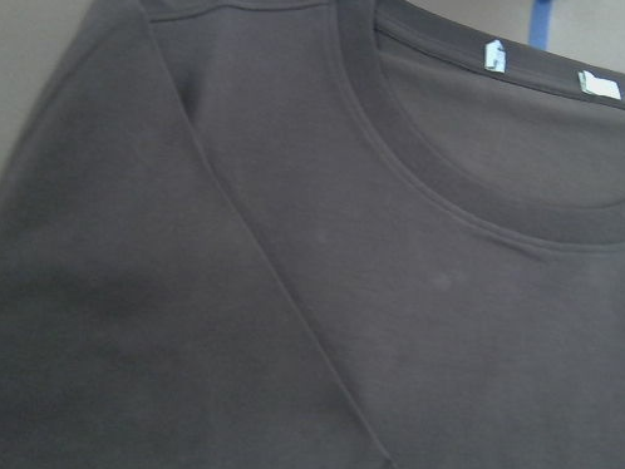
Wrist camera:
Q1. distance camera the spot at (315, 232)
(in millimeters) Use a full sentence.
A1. The distance from the camera to the spot at (315, 232) is 227 mm.

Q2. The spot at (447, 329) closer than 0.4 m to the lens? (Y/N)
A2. Y

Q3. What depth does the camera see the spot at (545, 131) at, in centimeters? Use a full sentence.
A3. The camera is separated from the spot at (545, 131) by 26.6 cm.

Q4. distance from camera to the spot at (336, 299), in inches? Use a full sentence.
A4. From the viewpoint of this photo, the spot at (336, 299) is 8.6 in away.

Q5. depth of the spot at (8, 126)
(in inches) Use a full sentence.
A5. The distance between the lens and the spot at (8, 126) is 8.5 in.

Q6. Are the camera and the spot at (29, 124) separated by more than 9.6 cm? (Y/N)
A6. Y

